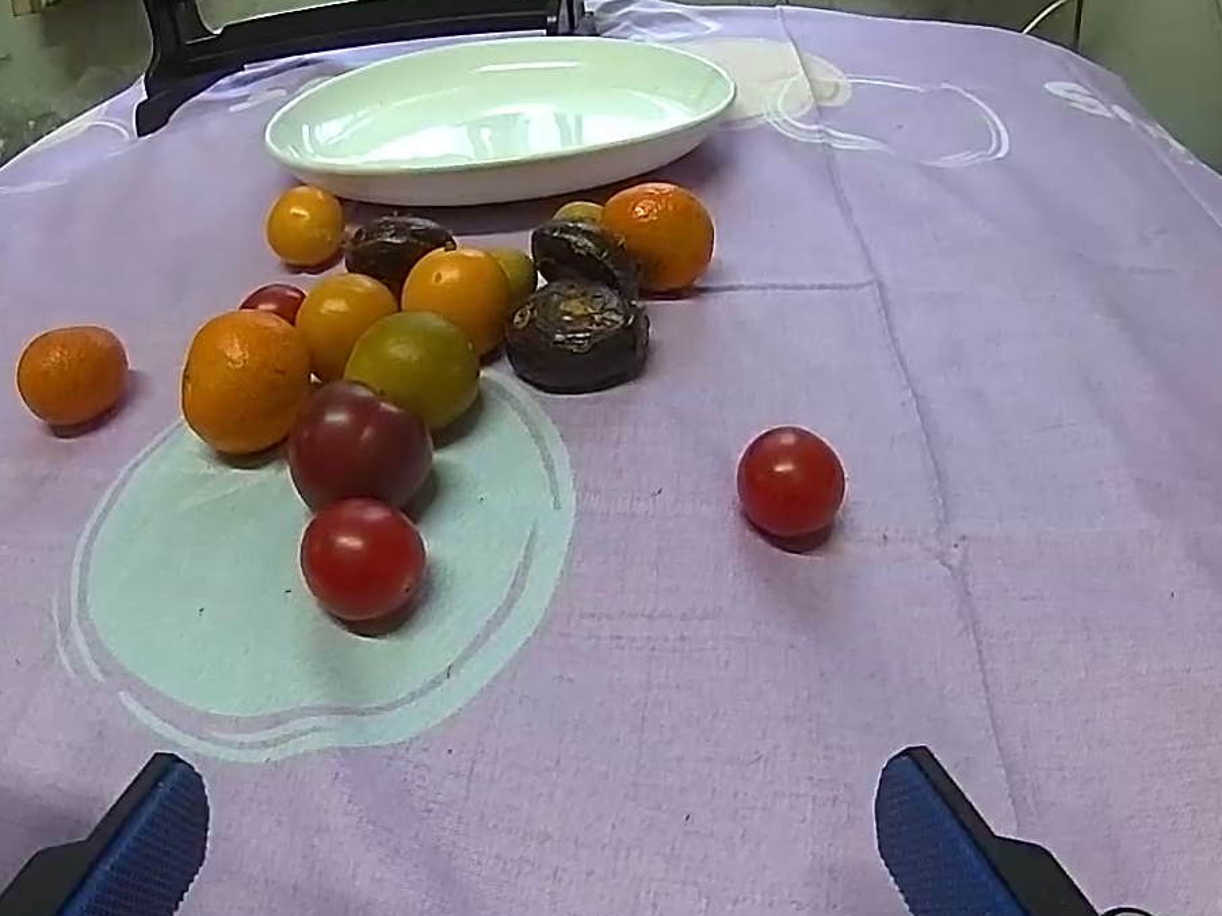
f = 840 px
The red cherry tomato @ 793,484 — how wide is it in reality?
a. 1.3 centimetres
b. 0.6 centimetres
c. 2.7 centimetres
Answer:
c
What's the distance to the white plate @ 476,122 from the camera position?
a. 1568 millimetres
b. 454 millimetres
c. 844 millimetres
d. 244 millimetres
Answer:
b
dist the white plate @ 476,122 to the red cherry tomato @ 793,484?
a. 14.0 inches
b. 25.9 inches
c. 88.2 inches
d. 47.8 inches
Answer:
a
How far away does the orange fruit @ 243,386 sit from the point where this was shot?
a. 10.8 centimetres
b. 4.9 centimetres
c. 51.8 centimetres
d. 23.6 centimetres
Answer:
d
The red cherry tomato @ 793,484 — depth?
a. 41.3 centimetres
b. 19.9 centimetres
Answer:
b
